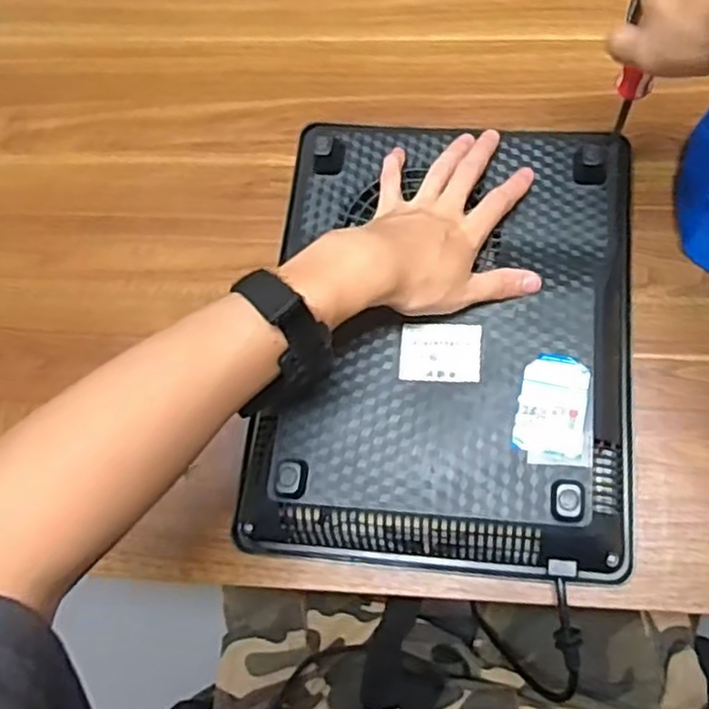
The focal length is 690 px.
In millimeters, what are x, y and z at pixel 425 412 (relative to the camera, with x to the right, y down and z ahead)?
(50, 38, 472)

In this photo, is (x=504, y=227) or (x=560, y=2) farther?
(x=560, y=2)

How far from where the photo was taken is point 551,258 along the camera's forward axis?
1.605 ft

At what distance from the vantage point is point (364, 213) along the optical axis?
0.519 m

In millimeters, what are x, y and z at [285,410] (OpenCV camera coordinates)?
(-44, 36, 489)

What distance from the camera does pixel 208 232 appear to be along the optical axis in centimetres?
59.7

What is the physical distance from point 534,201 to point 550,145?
5.1cm

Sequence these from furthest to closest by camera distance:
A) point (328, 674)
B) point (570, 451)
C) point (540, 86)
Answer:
point (328, 674)
point (540, 86)
point (570, 451)

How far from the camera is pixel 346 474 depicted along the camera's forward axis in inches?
18.53

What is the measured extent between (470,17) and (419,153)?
0.621 ft

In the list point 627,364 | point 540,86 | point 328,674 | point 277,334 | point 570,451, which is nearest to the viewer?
point 277,334

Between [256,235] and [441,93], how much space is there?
21.0cm

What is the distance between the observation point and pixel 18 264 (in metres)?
0.626

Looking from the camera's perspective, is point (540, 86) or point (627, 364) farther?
point (540, 86)

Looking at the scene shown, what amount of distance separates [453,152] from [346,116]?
0.482 ft

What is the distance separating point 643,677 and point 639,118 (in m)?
0.481

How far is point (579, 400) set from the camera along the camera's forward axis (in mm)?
449

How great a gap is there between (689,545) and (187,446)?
335mm

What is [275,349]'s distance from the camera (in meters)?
0.380

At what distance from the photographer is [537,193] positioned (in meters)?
0.505

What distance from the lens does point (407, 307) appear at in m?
0.443

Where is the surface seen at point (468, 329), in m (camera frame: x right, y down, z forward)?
(0.081, -0.018, 0.478)

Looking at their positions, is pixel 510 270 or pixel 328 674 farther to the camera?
pixel 328 674
